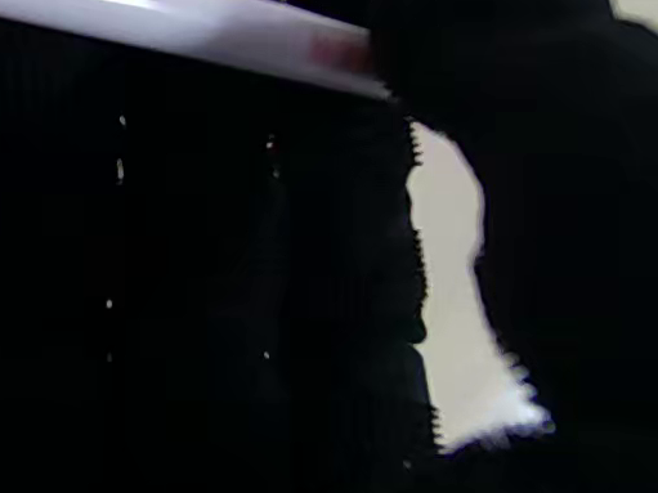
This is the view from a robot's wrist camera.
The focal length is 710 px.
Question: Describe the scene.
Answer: Most of the view is very dark, with a few tiny bright specks on the left. A pale, blurry bar with a reddish mark slants across the top left. Right of center, a bright off-white area shows through a gap with jagged, tooth-like edges.

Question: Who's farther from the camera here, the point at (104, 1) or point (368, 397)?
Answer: Point (368, 397)

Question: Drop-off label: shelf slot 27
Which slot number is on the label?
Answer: Slot 27

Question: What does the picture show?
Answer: A blurry close view of dark shapes with a pale bar at the upper left and a bright, jagged-edged gap right of center.

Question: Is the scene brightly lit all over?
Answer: No, most of it is very dark.

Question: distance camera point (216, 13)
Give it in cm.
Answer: 8.6 centimetres

